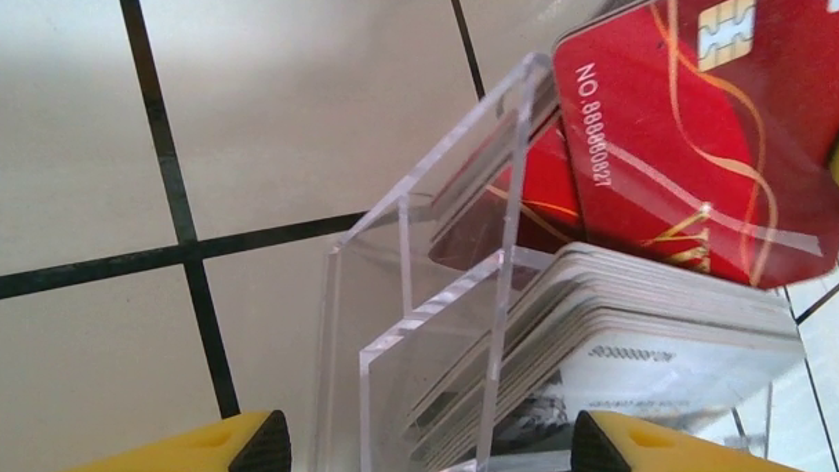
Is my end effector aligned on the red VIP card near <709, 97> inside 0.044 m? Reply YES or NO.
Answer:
NO
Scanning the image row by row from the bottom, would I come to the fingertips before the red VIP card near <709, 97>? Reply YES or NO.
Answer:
YES
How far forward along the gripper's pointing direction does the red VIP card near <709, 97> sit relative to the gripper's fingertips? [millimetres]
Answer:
approximately 21 mm
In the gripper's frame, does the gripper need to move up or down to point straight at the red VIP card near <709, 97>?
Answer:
up
